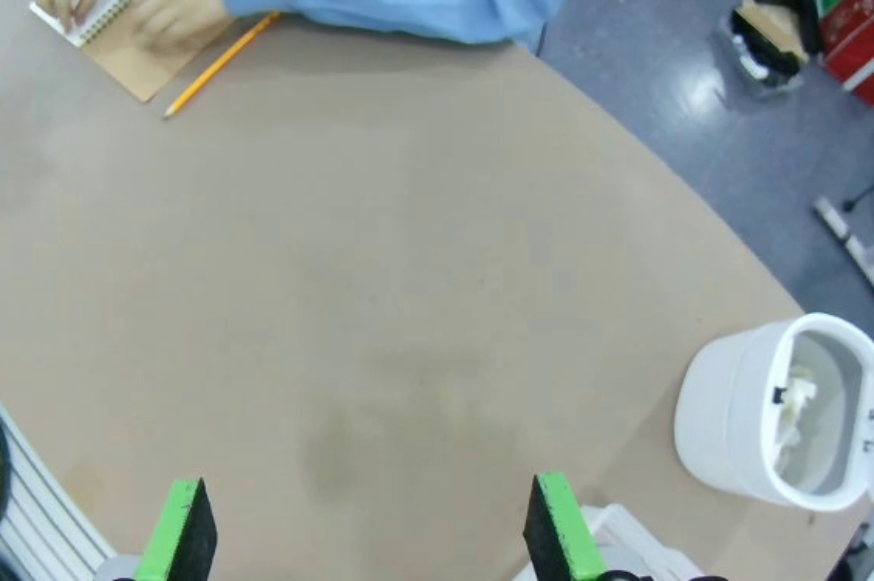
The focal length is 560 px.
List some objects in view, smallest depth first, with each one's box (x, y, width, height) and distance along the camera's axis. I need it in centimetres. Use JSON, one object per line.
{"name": "white plastic bin", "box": [674, 314, 200, 197], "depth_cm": 33.1}
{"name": "brown paper sheet", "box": [82, 12, 148, 90], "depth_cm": 50.0}

